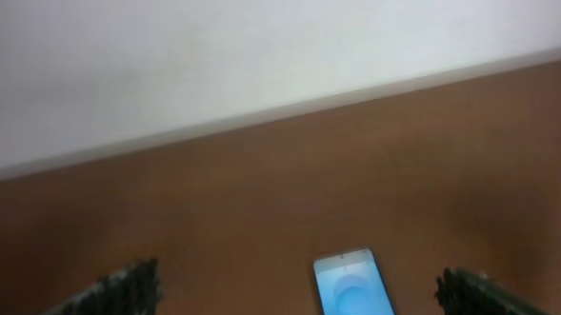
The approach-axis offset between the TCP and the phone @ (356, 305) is 17.2 cm.
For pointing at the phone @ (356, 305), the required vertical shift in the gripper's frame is down.
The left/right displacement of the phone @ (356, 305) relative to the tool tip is 5.7 cm to the right.
